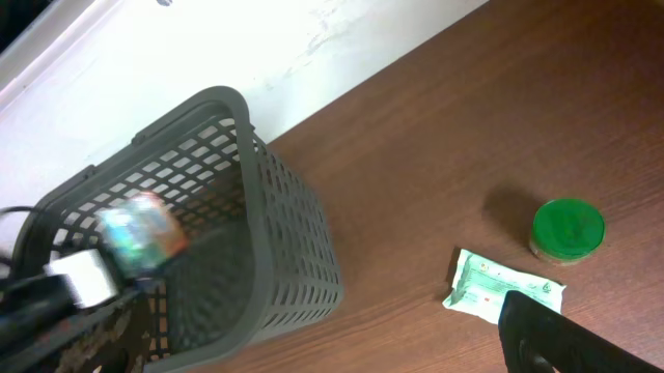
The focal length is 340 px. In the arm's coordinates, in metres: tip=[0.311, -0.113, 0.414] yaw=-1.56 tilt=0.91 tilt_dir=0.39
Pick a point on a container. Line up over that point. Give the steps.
Container: pixel (568, 224)
Going straight down, the gripper lands at: (465, 321)
Offset right in the image ≈ 0.127 m
Offset up in the image ≈ 0.099 m
Image right, in the arm's axes = (cos(yaw), sin(yaw)) = (cos(-1.56), sin(-1.56)) = (0.011, -1.000)
Image up, in the arm's axes = (-sin(yaw), cos(yaw)) = (1.000, 0.011)
Move = offset right × image right + offset up × image up = 0.127 × (0.011, -1.000) + 0.099 × (1.000, 0.011) = (0.100, -0.126) m
Goal = tip + move = (0.311, -0.113) + (0.100, -0.126) = (0.411, -0.239) m
Distance to move = √(0.100² + (-0.126)²) = 0.161 m
Lined up before the move (within 0.02 m)? 0.161 ≥ 0.02, so no
